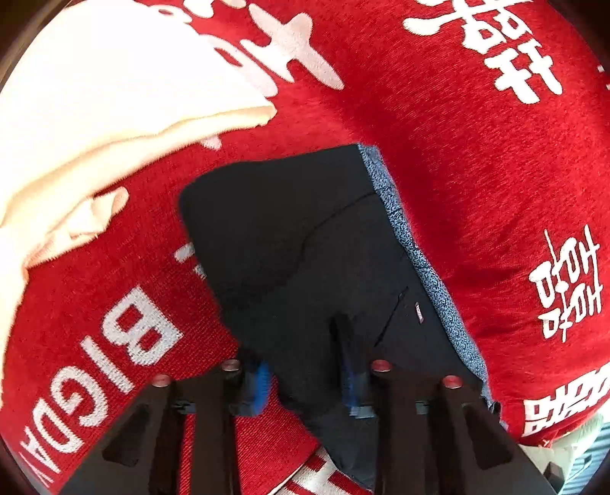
Looking at pixel (126, 244) and pixel (476, 359), the one further back is pixel (476, 359).
As the crow flies, pixel (476, 359) to pixel (283, 454) is 9.2 in.
Checking pixel (225, 349) against pixel (349, 366), the one with less depth is pixel (349, 366).
A string stretched from pixel (225, 349) to pixel (373, 372) would measure 2.8 in.
The camera is separated from pixel (373, 372) by 3.0 in.
From the lens, pixel (283, 454) is about 4.4 in away.
